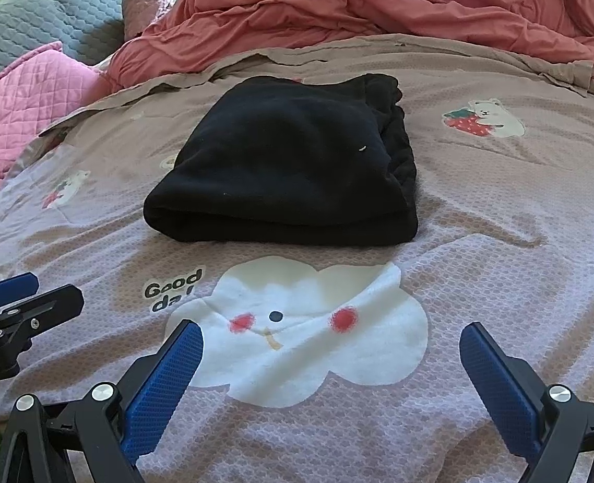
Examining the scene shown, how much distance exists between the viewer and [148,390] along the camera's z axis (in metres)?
0.075

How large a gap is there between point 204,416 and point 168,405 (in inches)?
2.26

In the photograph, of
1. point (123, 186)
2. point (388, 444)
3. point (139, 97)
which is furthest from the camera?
point (139, 97)

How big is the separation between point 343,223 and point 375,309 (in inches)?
2.64

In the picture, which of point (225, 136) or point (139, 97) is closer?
point (225, 136)

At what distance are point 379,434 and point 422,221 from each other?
0.135 m

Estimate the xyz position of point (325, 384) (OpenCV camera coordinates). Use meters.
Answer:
(0.012, 0.064, 0.132)

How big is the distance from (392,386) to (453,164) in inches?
7.71

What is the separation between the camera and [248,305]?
181 mm

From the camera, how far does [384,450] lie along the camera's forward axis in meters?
0.107

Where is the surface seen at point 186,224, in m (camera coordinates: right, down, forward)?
(-0.083, -0.013, 0.229)

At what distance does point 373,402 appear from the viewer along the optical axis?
12.3 centimetres

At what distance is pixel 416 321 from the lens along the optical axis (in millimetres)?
145

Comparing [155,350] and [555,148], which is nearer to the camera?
[155,350]

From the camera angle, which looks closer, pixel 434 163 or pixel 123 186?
pixel 434 163

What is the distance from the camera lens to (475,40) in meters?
0.434

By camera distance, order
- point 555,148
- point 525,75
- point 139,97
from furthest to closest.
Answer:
point 139,97, point 525,75, point 555,148

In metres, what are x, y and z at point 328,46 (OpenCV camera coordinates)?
(0.052, -0.375, 0.533)

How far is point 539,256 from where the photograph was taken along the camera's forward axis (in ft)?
0.502

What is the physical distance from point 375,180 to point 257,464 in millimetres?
163

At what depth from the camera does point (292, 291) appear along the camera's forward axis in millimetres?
184

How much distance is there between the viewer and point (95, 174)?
399mm

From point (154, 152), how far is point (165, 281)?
0.254 m
